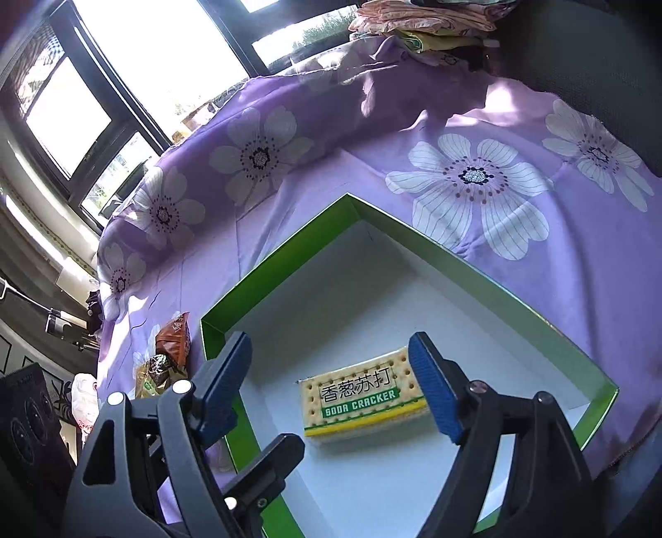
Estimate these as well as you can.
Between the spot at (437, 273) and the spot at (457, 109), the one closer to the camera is the spot at (437, 273).
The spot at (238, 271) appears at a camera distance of 37.1cm.
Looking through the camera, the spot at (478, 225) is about 23.3cm away.
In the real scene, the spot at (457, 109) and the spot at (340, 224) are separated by 41.2cm, point to point.
